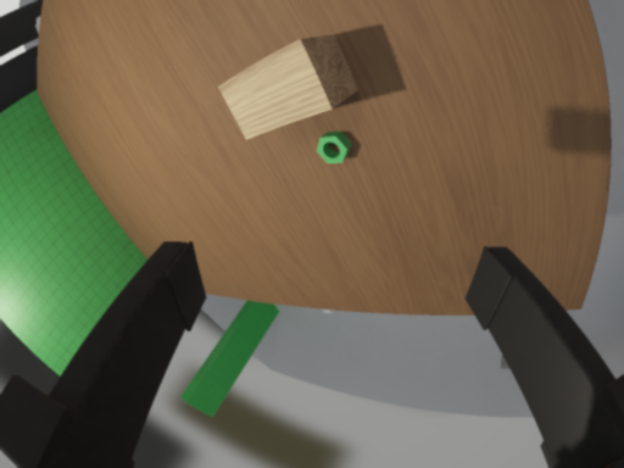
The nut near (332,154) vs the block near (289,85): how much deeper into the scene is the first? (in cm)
8.1 centimetres
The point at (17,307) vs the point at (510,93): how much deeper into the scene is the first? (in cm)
30.3 centimetres
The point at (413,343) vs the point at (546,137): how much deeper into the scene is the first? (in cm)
197.6 centimetres
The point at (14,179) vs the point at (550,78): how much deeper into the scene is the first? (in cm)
34.2 centimetres
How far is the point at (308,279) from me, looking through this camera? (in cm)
41.6 centimetres
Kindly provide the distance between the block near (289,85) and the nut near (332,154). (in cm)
9.1 centimetres
